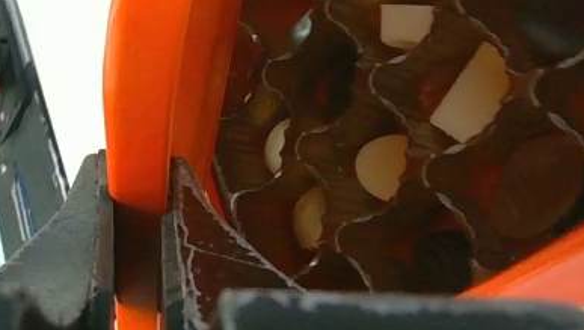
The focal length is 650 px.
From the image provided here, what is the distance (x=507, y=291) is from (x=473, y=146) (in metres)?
0.05

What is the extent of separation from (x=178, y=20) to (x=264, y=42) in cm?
23.7

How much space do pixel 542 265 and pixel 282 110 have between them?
144 millimetres

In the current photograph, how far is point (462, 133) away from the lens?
265mm

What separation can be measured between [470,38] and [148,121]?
19.2 centimetres

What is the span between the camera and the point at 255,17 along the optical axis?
32.4cm

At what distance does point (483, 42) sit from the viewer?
0.874 ft

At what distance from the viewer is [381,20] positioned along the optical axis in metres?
0.29

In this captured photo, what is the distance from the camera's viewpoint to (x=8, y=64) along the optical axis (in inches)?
25.07

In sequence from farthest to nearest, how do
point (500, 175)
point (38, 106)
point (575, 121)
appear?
point (38, 106), point (500, 175), point (575, 121)

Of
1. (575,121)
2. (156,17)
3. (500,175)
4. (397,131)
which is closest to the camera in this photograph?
(156,17)

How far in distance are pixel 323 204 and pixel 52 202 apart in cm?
32.0

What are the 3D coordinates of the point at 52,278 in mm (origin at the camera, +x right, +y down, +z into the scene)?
(-29, 14, 77)

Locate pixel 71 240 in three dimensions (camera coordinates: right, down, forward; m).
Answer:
(-0.032, 0.011, 0.091)

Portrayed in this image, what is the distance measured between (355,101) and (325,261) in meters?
0.07

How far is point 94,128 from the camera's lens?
50.2 centimetres

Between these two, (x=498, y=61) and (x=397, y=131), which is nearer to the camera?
(x=498, y=61)

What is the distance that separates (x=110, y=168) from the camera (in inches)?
4.10

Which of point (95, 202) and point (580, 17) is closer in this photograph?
point (95, 202)

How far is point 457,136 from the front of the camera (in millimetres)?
266

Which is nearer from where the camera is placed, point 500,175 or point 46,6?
point 500,175

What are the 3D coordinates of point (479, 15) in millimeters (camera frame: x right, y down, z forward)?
(64, -53, 245)

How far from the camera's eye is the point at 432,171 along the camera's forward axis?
0.24 meters
